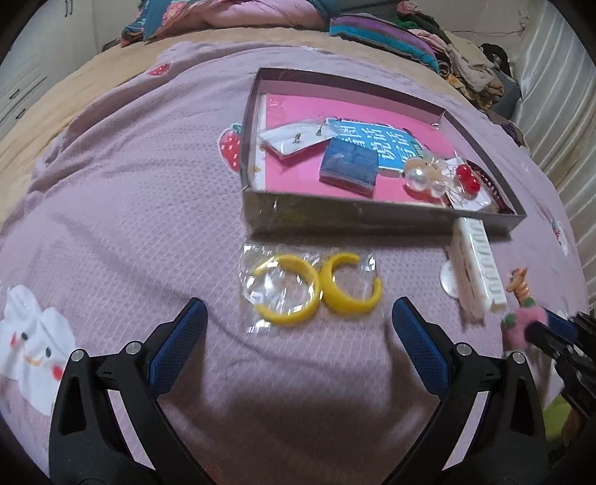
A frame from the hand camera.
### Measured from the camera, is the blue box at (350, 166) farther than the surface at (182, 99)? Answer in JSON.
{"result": false}

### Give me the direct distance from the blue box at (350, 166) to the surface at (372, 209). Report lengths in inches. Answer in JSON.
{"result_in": 2.0}

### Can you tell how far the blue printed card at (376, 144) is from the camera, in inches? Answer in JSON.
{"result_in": 8.6}

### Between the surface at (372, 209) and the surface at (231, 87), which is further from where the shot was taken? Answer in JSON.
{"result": "surface at (231, 87)"}

